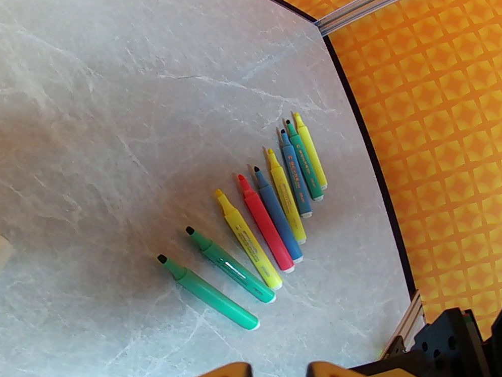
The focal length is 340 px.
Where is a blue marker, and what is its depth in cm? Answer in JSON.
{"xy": [266, 192], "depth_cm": 38.8}
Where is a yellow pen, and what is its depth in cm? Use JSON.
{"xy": [302, 130], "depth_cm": 49.2}
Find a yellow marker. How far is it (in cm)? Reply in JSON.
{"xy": [235, 220], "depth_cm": 33.6}
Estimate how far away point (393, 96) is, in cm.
75.2
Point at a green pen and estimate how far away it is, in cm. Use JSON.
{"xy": [185, 277], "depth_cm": 27.1}
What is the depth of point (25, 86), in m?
0.20
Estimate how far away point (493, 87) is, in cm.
60.4
